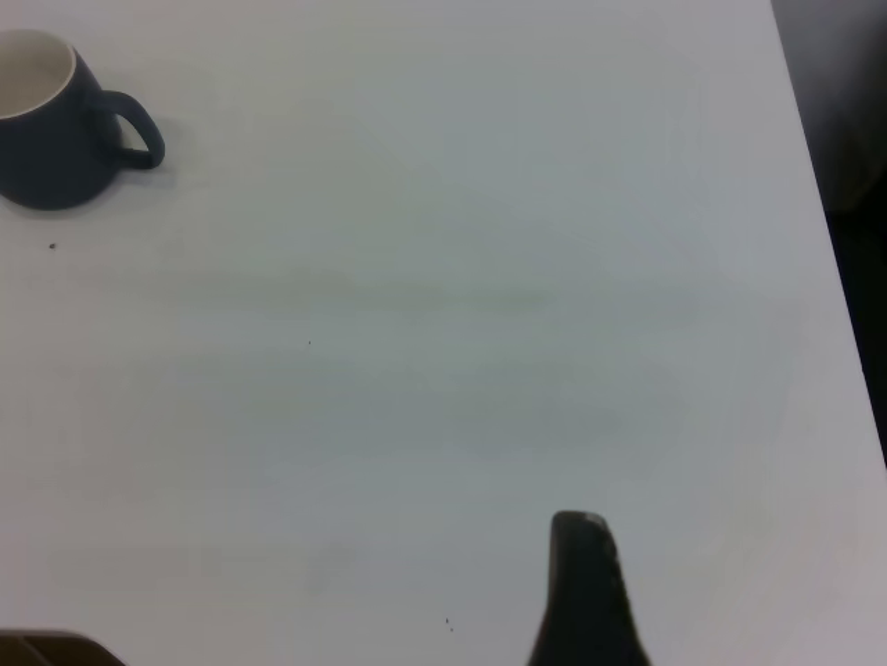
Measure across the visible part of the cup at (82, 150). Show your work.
Real size ≈ 9.7 cm
Edge pixels: (82, 58), (82, 204)
Size in the image = 204 - 58 = 146 px
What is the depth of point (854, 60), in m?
0.833
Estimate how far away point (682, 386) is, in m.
0.506
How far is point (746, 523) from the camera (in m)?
0.468
